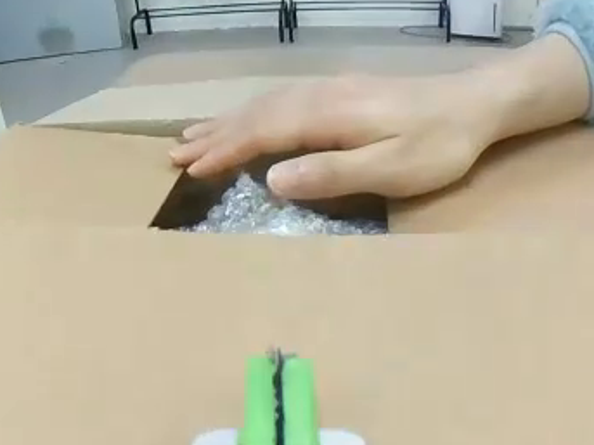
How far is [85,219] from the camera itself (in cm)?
26.4

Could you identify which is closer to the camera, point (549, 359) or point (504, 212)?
point (549, 359)

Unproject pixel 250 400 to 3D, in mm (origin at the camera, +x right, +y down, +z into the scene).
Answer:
(-10, 38, 127)

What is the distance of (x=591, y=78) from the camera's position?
299 millimetres

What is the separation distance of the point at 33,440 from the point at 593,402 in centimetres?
15.6

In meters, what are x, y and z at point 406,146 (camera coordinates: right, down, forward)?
(0.049, -0.034, 0.271)

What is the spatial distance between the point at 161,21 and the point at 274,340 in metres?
4.245

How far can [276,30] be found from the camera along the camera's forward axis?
13.312 ft

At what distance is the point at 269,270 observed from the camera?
210 millimetres

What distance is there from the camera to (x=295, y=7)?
3.956 meters

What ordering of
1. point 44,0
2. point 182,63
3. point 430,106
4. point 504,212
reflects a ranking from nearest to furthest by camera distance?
point 504,212 → point 430,106 → point 182,63 → point 44,0

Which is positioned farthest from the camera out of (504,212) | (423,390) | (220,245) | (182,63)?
(182,63)

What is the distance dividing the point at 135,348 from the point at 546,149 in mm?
226

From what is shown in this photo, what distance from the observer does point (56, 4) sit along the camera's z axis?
371.0 cm

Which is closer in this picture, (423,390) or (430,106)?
(423,390)

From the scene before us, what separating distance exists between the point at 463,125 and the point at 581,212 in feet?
0.225

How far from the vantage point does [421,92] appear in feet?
0.950

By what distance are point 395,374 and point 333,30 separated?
4.056 m

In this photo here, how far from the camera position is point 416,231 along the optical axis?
25.2 centimetres

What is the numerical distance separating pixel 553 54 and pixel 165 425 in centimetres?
26.6

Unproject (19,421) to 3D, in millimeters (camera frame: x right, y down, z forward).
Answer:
(-78, 57, 158)

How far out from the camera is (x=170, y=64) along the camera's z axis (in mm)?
774

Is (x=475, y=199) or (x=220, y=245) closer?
(x=220, y=245)
